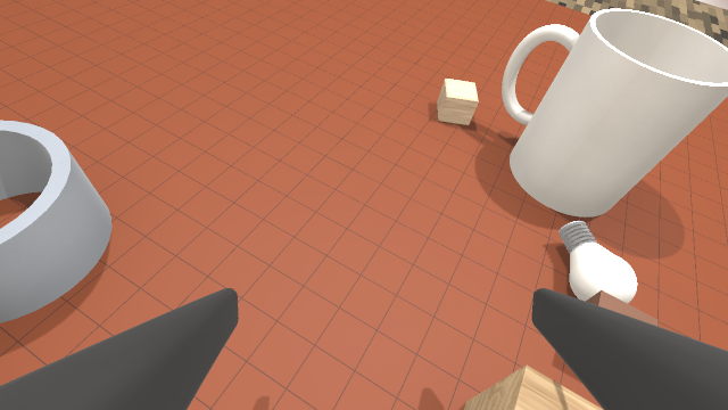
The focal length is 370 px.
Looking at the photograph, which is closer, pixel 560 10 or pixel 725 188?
pixel 725 188

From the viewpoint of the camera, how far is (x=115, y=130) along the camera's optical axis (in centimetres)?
26.0

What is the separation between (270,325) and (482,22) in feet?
1.411

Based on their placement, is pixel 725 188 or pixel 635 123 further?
pixel 725 188

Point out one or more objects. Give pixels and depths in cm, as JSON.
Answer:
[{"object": "block", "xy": [457, 101], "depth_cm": 29.5}, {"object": "bulb", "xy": [595, 265], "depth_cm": 20.1}, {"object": "mug", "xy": [611, 106], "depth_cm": 20.2}]

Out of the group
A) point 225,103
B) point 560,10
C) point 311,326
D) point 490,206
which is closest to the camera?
point 311,326

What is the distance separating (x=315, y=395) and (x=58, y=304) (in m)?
0.136

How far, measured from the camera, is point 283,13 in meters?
0.400

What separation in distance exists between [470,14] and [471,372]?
0.429 m

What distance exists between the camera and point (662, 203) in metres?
0.282

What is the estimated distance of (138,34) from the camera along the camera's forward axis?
1.113ft

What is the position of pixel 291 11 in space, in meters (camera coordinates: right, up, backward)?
(-0.080, 0.213, -0.403)

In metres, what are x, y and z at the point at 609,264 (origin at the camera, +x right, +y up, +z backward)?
(0.133, -0.032, -0.198)

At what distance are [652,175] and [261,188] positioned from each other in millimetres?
311

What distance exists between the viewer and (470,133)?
1.006 ft

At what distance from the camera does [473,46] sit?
0.405 m

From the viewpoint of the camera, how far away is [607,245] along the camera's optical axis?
0.815 feet

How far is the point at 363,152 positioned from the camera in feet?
0.909
